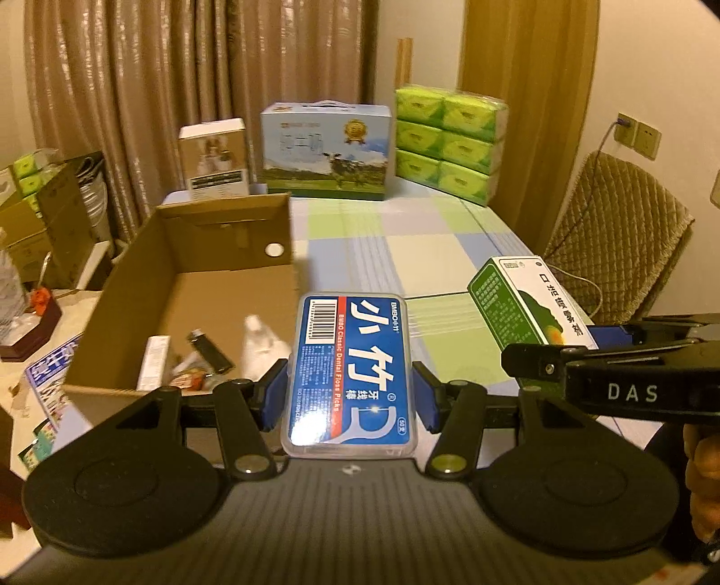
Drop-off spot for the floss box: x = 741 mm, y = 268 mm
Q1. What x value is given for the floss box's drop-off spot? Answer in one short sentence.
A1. The x value for the drop-off spot is 741 mm.

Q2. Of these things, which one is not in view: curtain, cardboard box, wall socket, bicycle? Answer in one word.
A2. Bicycle

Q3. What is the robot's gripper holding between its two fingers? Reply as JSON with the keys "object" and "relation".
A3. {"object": "blue floss pick box", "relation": "between the gripper fingers"}

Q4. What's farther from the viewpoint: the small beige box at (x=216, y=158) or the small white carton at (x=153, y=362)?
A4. the small beige box

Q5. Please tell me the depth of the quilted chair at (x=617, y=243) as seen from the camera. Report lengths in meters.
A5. 0.728m

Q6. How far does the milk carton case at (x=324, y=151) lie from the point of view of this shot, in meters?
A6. 0.678m

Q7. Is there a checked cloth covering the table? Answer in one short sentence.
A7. Yes, a checked cloth covers the table.

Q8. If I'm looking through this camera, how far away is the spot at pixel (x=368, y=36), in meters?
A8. 1.237m

